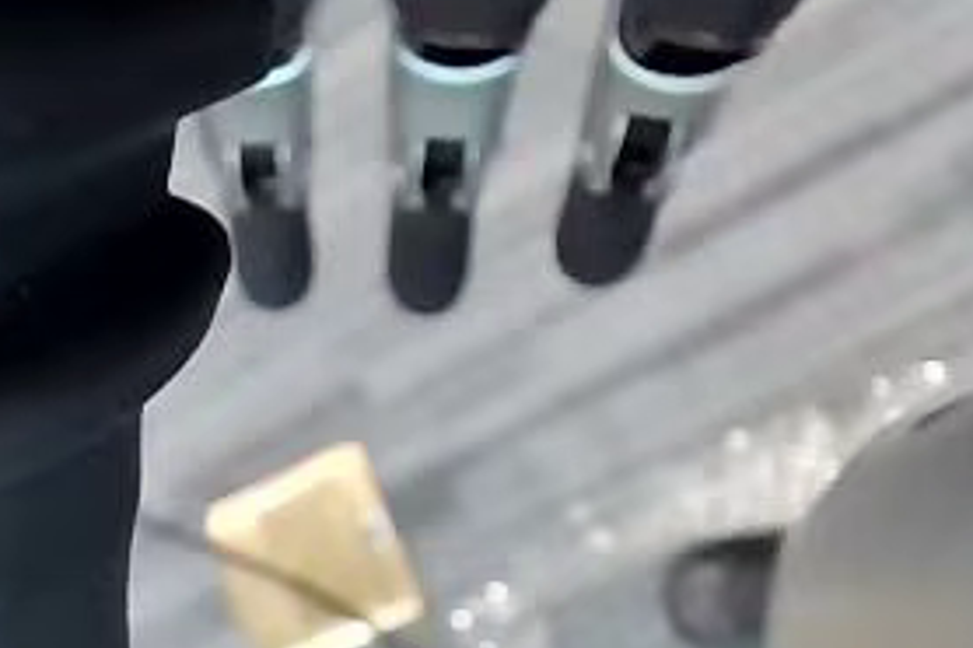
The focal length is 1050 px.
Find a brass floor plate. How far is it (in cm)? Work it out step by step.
Pixel: (320, 523)
Edges: (230, 601), (392, 526)
Apparent size = sqrt((392 - 230)^2 + (601 - 526)^2) = 179 px
Physical size ≈ 12.1 cm
Depth = focal length * physical size / apparent size = 1050 * 12.1 / 179 = 71.0 cm
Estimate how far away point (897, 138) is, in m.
0.621
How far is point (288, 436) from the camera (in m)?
0.704
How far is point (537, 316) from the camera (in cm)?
66.6
